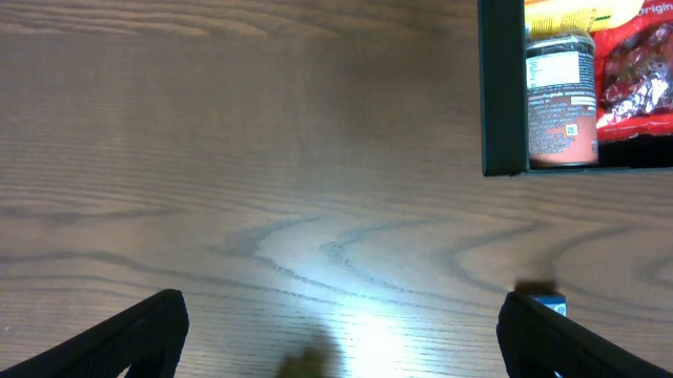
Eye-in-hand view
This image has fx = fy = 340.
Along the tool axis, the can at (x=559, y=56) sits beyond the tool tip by 8.4 inches.
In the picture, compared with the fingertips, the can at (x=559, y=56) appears higher.
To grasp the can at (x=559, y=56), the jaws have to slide right.
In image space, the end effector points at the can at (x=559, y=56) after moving up.
